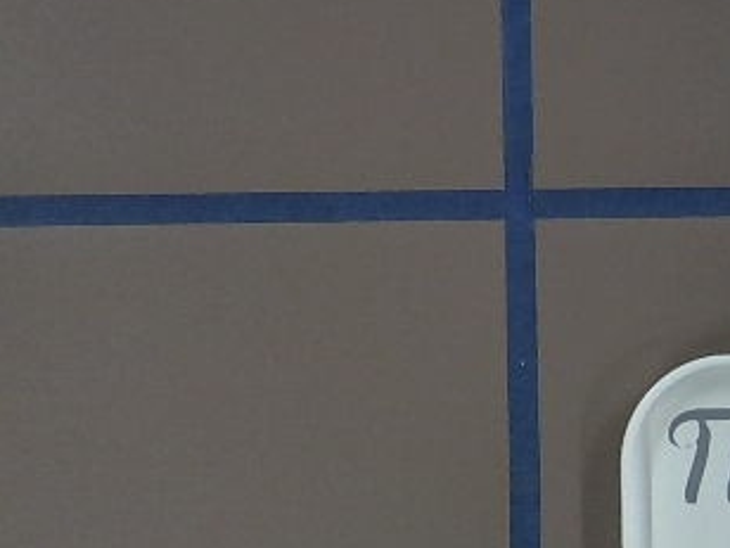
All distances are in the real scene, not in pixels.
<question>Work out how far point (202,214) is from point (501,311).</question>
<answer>roughly 102 mm</answer>
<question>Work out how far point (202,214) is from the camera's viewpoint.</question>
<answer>roughly 369 mm</answer>
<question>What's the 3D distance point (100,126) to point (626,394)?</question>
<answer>roughly 193 mm</answer>
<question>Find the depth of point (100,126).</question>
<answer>roughly 372 mm</answer>
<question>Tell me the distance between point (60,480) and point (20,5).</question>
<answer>roughly 155 mm</answer>
